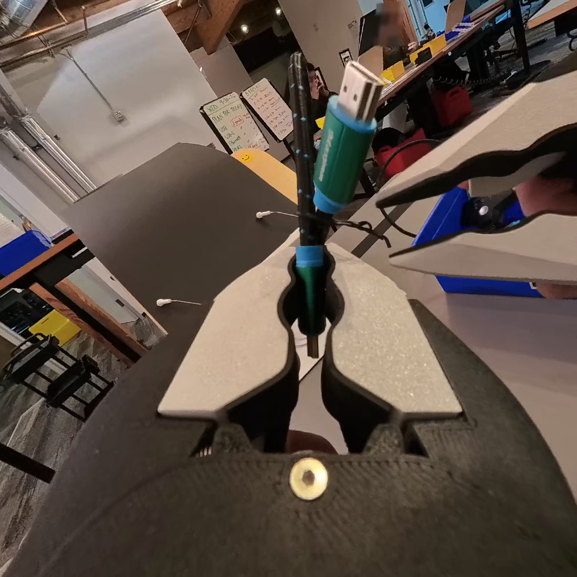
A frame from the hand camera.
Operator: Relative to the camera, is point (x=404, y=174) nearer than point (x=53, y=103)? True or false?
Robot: true
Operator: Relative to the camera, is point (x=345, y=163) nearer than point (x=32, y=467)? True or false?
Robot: true
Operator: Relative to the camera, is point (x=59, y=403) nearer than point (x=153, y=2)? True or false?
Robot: true
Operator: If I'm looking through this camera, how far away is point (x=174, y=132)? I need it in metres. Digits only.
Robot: 4.24
